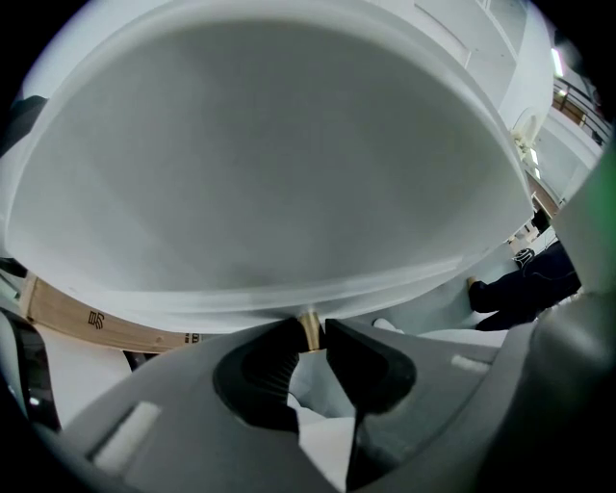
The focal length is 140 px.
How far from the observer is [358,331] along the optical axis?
2.98 inches

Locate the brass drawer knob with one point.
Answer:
(309, 323)
